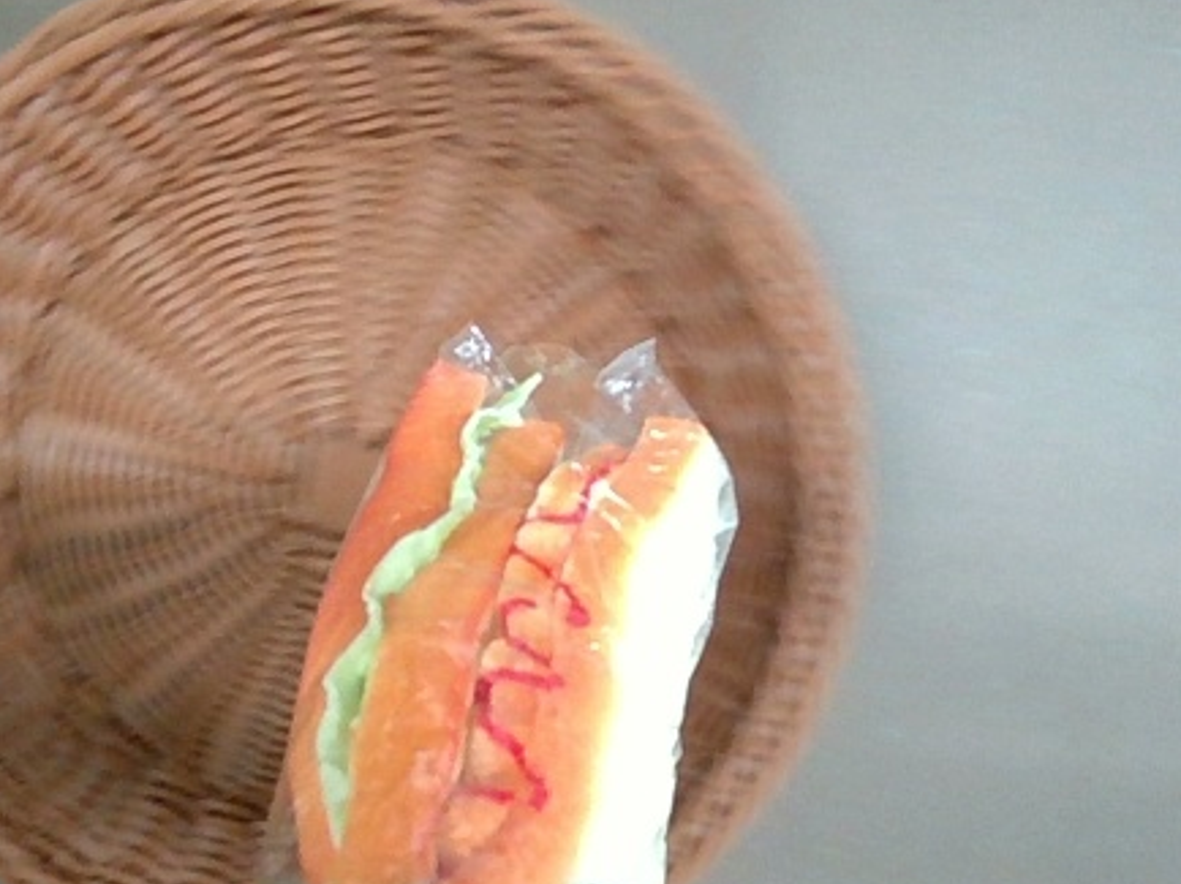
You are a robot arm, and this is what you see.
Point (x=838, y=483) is 0.058 meters above the work surface.
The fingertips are 0.185 meters off the work surface.
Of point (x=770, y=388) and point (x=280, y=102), point (x=770, y=388) is higher.
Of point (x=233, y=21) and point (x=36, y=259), point (x=233, y=21) is higher.
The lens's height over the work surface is 0.342 meters.
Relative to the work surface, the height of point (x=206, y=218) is 0.015 meters.
